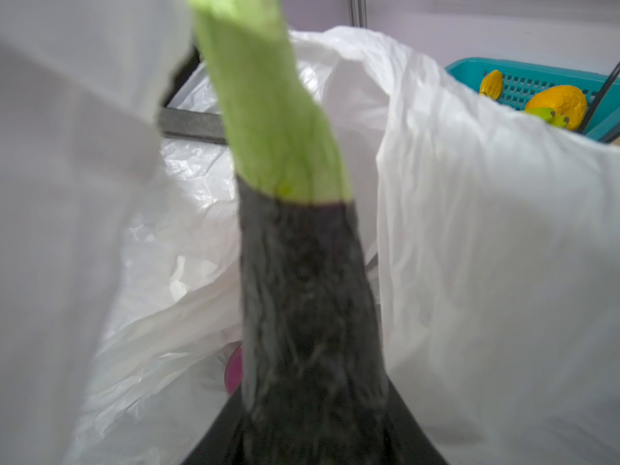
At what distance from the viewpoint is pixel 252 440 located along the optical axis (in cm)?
6.2

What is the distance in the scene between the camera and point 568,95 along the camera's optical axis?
33.7cm

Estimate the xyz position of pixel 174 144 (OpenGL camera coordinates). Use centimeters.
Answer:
(-6.3, 3.9, -12.2)

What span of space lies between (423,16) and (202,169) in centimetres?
62.3

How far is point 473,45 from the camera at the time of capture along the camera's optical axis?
46.5 centimetres

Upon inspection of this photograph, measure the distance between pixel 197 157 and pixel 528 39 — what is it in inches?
21.48

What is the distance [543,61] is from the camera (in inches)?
15.48

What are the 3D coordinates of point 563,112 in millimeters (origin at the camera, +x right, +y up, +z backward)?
(337, 149, -336)

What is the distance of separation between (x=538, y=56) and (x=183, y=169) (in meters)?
0.553

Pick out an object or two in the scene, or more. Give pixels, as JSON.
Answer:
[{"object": "dark eggplant", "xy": [300, 282]}]

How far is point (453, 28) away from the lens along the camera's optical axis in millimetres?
480

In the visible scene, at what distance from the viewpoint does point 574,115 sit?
1.106 feet

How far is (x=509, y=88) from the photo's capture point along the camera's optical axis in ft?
1.419

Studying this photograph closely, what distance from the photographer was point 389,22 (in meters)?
0.592

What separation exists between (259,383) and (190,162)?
0.096m
